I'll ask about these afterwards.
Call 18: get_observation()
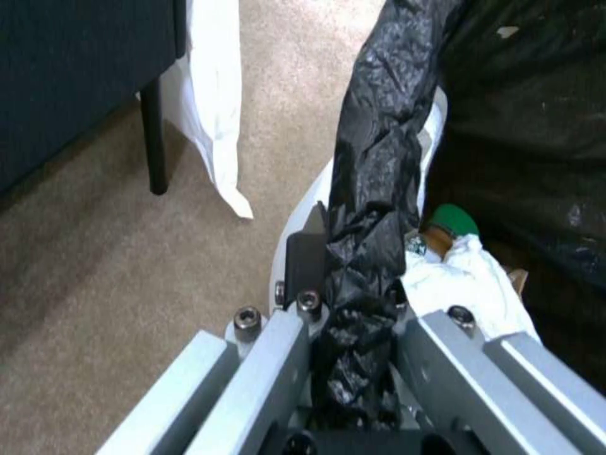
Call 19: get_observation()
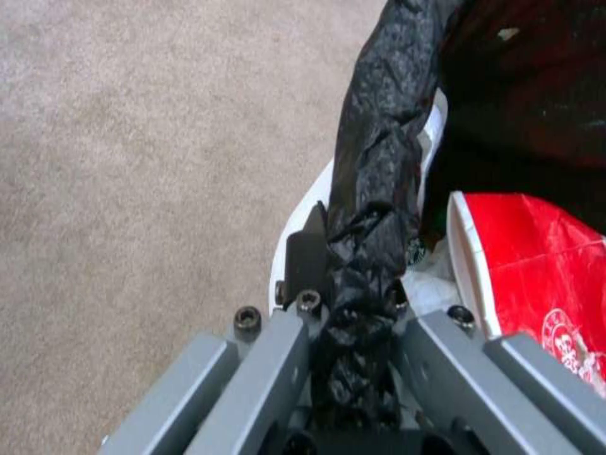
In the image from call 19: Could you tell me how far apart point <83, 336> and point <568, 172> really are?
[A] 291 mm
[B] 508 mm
B
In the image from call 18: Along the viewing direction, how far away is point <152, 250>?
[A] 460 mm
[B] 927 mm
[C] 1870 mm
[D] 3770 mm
A
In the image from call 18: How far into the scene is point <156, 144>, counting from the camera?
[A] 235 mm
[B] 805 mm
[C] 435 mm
C
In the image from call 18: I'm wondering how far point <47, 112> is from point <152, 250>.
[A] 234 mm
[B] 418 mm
A
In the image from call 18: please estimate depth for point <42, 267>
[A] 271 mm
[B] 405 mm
B
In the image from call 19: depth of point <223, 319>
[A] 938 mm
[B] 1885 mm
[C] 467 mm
C
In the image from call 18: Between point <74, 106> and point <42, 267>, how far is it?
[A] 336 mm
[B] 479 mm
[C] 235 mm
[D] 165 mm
C
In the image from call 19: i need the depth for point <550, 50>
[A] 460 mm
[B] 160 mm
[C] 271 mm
B
